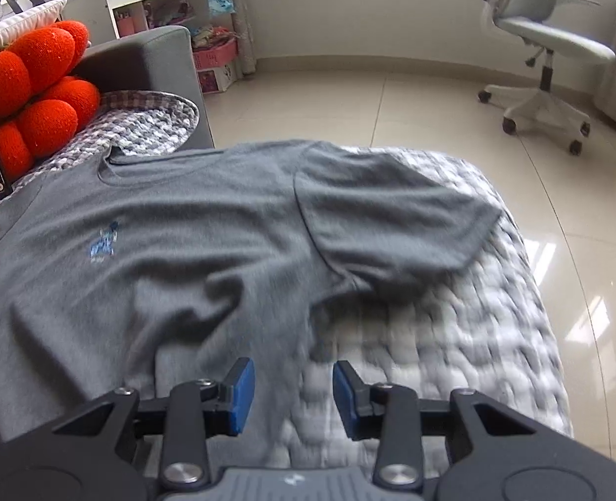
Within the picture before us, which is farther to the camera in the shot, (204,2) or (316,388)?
(204,2)

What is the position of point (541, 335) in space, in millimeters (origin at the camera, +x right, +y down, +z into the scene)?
(163, 55, 214)

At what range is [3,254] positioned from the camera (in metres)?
0.299

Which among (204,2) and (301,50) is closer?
(204,2)

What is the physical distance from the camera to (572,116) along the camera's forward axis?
1254 mm

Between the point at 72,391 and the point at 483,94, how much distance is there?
184.6 centimetres

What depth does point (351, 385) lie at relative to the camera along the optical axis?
103 mm

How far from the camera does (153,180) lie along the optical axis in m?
0.357

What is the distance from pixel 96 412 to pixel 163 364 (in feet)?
0.411

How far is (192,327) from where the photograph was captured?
209 mm

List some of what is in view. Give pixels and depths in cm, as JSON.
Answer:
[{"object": "floor", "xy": [462, 113], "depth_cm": 142.4}]

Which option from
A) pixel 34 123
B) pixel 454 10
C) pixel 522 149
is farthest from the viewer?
pixel 454 10

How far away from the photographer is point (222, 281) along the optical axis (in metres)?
0.235

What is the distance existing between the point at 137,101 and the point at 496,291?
2.370ft

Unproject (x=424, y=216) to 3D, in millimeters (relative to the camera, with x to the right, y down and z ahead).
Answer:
(90, -27, 273)

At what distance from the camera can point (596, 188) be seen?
99.6 centimetres

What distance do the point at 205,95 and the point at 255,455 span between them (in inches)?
79.31

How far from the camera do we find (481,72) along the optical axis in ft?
5.638
